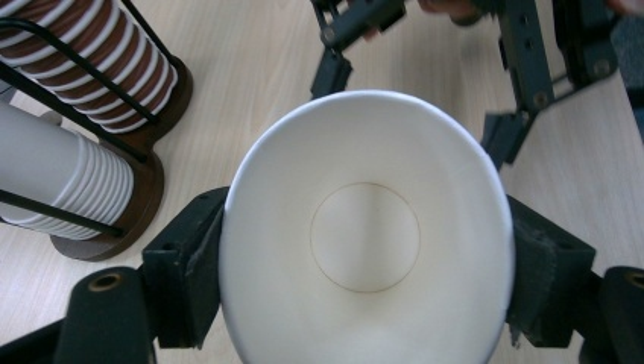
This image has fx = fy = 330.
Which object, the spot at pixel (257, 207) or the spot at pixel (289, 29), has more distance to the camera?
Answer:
the spot at pixel (289, 29)
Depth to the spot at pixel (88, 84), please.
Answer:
24.4 cm
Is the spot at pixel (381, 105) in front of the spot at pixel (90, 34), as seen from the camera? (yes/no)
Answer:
yes
